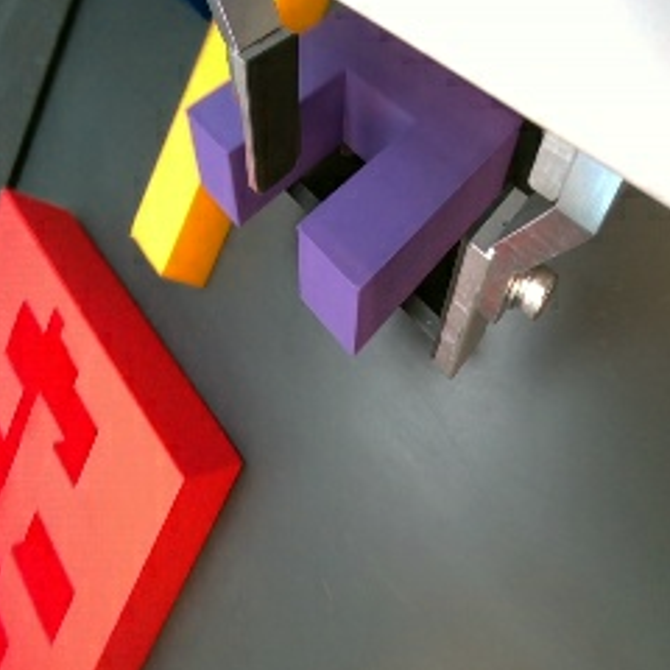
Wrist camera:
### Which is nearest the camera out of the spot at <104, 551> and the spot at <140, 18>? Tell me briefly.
Looks like the spot at <104, 551>.

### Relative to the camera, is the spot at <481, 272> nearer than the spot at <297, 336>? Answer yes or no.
yes

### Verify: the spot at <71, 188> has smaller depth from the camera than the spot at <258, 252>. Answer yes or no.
no

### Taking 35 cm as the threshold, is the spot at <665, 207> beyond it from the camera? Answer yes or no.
no

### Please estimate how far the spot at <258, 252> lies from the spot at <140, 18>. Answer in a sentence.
I'd say 19.0 cm.

